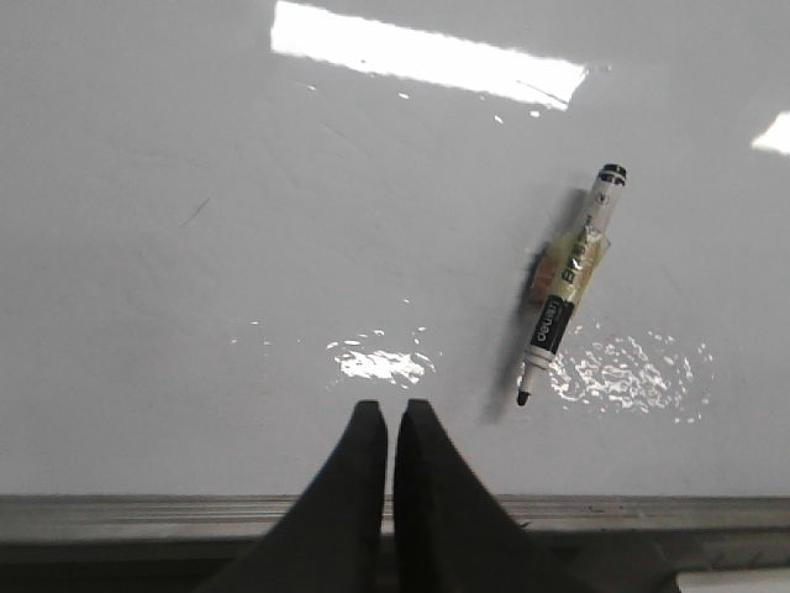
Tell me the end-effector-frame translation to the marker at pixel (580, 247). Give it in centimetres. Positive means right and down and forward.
+9.5, +2.3, +18.9
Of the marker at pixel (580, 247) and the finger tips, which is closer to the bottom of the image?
the finger tips
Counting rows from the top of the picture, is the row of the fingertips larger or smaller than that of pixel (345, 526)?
smaller
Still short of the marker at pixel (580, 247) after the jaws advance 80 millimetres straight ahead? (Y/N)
Y
